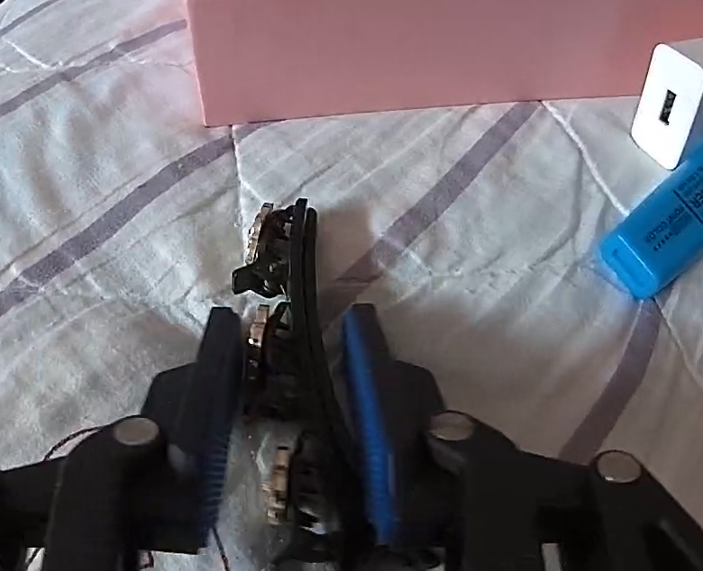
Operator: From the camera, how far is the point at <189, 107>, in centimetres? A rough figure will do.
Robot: 16 cm
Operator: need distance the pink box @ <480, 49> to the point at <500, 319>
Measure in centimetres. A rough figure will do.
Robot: 8 cm
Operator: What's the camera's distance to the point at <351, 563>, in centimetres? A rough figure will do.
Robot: 9 cm
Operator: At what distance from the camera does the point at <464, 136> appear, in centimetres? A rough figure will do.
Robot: 16 cm
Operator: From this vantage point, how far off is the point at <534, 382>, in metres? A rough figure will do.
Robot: 0.12 m
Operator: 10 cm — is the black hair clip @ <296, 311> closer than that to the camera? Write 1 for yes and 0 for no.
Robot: 0
